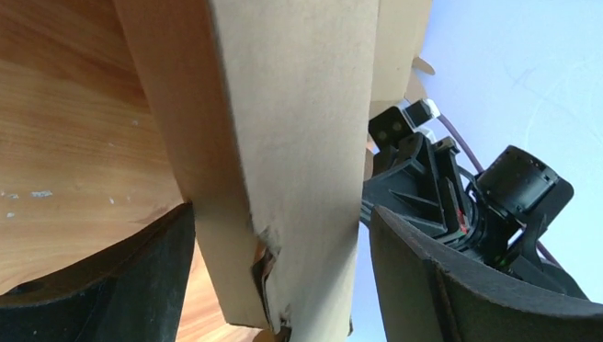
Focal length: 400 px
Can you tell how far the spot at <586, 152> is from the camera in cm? 65.1 cm
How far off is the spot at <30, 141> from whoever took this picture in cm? 14.7 cm
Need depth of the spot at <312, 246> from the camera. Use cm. 15.6 cm
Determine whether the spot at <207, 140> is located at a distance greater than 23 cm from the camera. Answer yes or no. No
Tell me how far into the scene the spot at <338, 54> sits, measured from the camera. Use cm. 12.9 cm
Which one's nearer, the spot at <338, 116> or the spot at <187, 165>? The spot at <187, 165>
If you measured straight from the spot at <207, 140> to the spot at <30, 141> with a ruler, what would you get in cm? 8.6 cm
